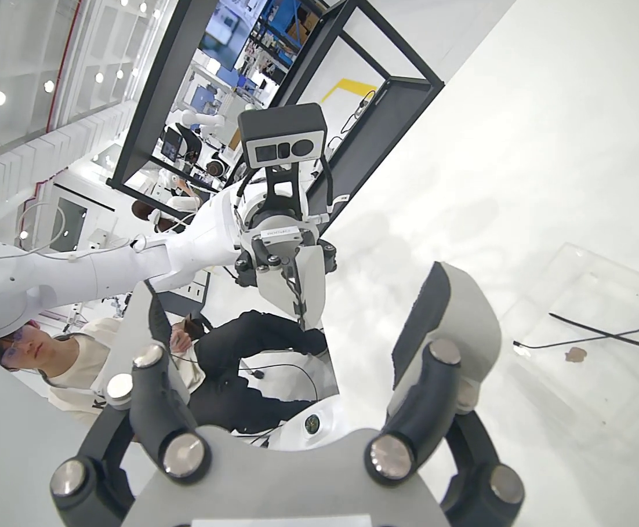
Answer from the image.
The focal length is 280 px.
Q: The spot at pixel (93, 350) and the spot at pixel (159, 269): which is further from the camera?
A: The spot at pixel (93, 350)
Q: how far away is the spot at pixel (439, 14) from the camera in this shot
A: 179.5 centimeters
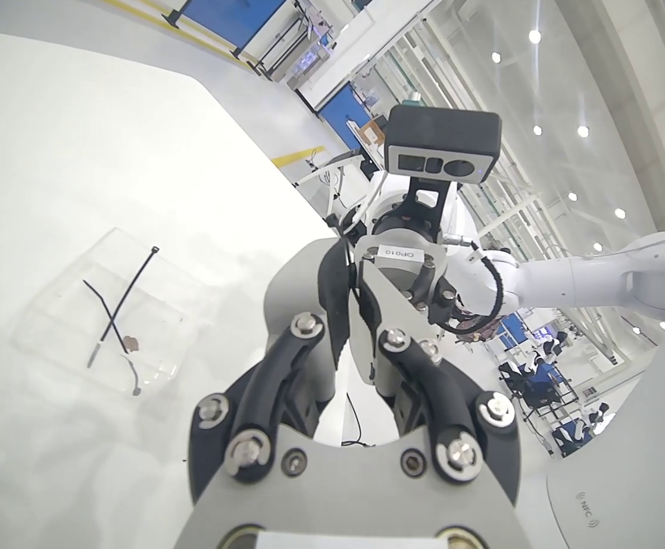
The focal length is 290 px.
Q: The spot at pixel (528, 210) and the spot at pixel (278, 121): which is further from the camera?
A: The spot at pixel (528, 210)
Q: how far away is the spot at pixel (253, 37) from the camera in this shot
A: 352.3 centimeters
